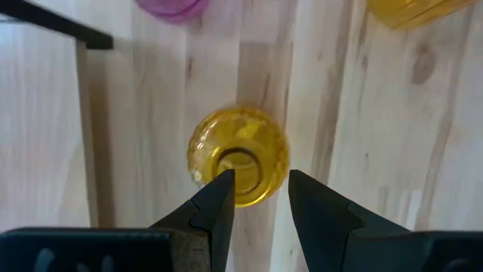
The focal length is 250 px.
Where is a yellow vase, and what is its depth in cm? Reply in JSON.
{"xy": [237, 142], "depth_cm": 12.1}
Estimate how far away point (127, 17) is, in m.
0.194
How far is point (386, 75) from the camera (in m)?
0.201
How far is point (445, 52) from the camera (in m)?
0.197
